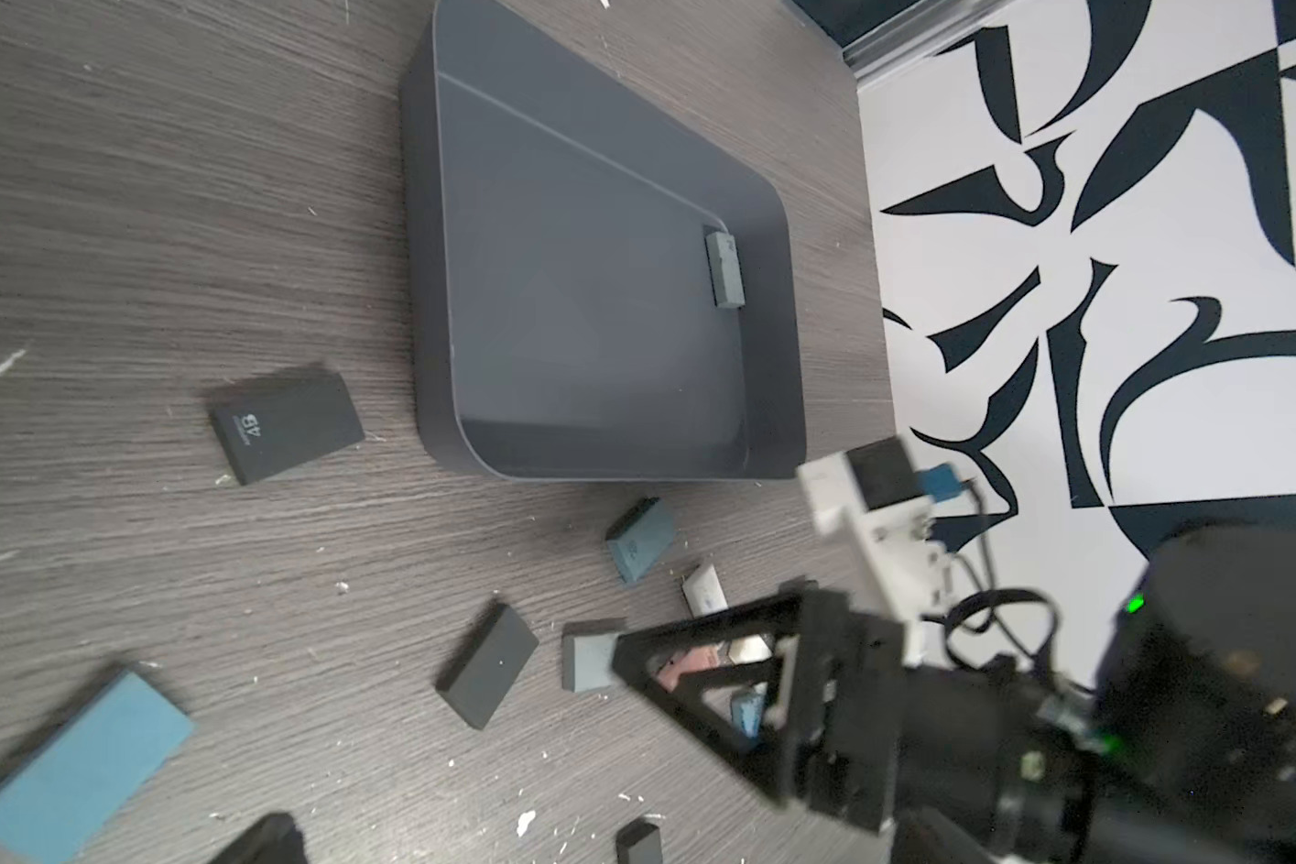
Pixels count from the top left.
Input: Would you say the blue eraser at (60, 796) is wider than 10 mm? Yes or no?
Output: yes
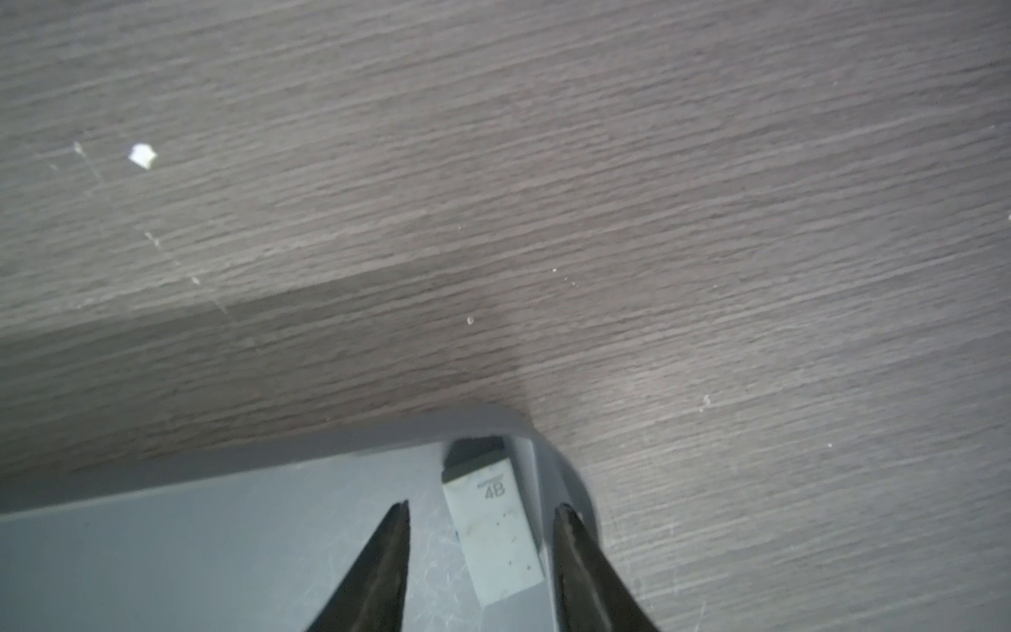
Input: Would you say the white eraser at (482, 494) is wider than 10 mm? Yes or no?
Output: yes
